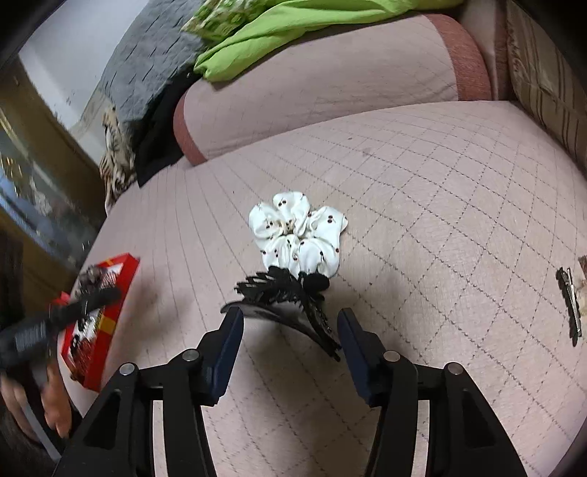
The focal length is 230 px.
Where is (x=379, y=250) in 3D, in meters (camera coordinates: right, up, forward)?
(0.076, 0.001, 0.181)

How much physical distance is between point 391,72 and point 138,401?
504mm

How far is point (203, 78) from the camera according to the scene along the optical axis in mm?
439

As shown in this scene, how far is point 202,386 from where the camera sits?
0.06 metres

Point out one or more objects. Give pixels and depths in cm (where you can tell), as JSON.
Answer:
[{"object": "red tray", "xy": [106, 312]}, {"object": "white scrunchie", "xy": [297, 235], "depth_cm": 19.6}, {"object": "black barrette", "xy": [571, 301]}]

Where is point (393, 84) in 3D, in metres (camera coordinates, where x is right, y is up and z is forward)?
(0.193, 0.312, 0.298)

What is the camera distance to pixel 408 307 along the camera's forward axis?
144 millimetres

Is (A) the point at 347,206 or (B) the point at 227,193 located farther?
(B) the point at 227,193

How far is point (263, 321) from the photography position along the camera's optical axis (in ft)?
0.63

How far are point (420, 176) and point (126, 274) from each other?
18.36 inches

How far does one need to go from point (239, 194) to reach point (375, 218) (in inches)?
8.23

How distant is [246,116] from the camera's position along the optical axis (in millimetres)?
428

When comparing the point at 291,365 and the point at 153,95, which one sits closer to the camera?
the point at 291,365

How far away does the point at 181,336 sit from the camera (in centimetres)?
22.0

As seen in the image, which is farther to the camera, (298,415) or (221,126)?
(221,126)

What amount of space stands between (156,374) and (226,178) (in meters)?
0.37

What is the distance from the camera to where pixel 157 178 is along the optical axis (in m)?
0.60

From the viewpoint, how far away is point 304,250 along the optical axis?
183 millimetres
